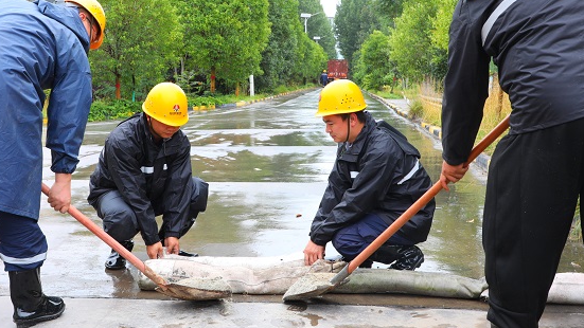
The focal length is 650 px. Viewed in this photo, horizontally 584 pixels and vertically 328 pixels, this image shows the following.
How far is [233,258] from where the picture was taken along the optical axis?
3781 millimetres

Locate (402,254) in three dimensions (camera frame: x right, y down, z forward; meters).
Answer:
(0.61, 0.51, 3.70)

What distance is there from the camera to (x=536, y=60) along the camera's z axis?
2216mm

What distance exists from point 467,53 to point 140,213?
212 cm

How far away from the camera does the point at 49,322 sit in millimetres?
3005

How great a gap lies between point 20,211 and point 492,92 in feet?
32.0

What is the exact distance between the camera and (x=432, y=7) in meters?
21.3

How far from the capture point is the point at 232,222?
5.33 meters

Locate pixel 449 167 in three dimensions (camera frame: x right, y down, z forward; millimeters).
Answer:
(642, 14, 2691)

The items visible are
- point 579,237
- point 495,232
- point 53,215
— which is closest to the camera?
point 495,232

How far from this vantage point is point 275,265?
364 cm

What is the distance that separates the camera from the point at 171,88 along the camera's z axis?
148 inches

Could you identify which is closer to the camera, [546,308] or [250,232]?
[546,308]

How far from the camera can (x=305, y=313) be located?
124 inches

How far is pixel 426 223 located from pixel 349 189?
0.44m

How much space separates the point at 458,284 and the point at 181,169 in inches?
67.7

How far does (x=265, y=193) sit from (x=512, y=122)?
4.46m

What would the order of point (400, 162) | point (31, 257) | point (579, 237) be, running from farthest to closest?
point (579, 237) → point (400, 162) → point (31, 257)

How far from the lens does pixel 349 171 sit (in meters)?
3.59

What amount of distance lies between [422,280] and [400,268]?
0.38 m

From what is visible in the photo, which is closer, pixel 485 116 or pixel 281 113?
pixel 485 116

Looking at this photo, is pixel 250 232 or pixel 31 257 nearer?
pixel 31 257

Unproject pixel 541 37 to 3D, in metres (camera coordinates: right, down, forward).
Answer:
(0.84, -0.43, 2.22)
